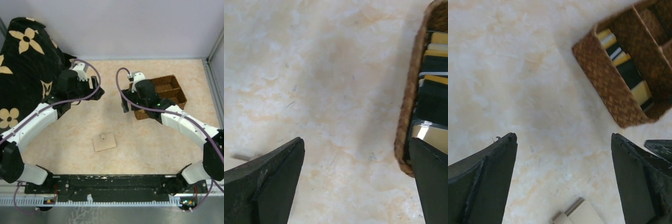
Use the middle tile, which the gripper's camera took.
The straight-line distance between the gripper tips and the brown woven tray near (407, 116) is 0.078m.
